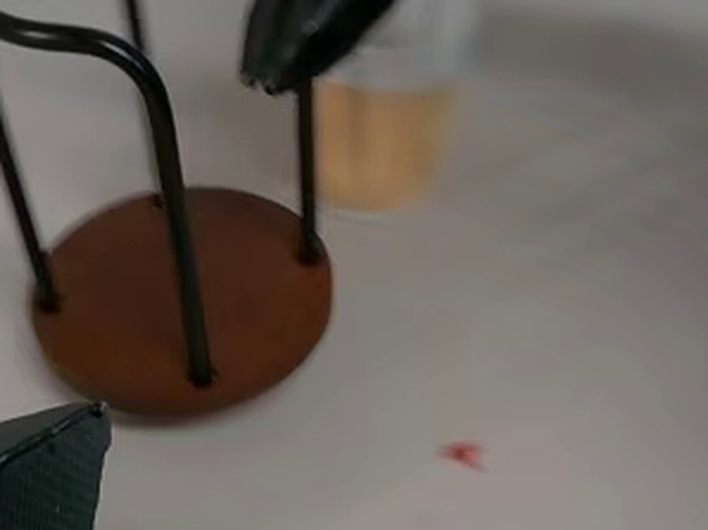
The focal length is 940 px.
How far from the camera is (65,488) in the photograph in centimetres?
8.6

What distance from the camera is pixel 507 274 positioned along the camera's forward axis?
381 mm

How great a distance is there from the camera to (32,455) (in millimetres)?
79

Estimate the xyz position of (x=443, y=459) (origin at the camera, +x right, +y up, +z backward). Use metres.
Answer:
(0.029, -0.065, -0.308)

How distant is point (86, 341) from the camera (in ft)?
1.078

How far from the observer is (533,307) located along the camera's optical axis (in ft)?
1.205

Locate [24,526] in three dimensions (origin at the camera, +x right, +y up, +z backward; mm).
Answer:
(-27, -22, -75)

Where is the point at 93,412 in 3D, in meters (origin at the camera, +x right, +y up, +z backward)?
(-0.028, -0.016, -0.099)

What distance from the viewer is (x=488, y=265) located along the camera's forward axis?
0.385 metres

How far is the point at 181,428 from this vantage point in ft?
1.022

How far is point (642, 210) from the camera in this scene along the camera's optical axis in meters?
0.417

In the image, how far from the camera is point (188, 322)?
0.315m
